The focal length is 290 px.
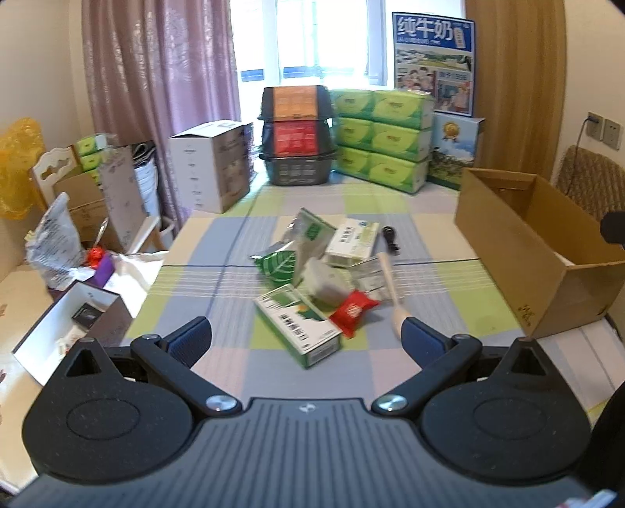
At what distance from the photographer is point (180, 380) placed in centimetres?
6.7

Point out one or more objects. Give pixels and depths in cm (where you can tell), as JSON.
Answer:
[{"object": "milk carton box", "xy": [434, 65], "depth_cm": 60.2}, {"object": "cardboard box", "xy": [547, 270], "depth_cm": 28.3}, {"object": "red packet", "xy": [354, 312], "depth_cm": 36.3}, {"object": "quilted chair", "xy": [594, 182]}, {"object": "white box", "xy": [352, 240], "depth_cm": 50.1}, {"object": "pale spoon", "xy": [395, 289], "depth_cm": 40.2}]

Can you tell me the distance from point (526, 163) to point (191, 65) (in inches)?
66.64

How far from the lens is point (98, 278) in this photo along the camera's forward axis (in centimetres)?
83.0

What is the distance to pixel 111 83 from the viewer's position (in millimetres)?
1301

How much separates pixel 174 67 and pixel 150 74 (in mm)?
153

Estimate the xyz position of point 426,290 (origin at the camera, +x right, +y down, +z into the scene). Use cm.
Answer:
(18.8, 6.5, 42.8)

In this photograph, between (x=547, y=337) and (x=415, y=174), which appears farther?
(x=415, y=174)

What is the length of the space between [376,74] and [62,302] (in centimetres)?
195.1

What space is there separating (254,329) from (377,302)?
16.6 centimetres

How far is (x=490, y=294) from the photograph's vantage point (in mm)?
406

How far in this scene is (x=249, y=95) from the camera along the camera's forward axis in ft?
5.329

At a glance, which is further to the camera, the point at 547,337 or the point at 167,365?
the point at 547,337

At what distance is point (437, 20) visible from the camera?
0.522 meters

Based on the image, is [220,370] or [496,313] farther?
[496,313]

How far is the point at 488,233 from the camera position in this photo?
17.37 inches

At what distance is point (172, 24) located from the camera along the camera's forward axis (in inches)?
44.50

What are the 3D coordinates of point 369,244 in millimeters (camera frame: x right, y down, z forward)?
(107, -8, 490)
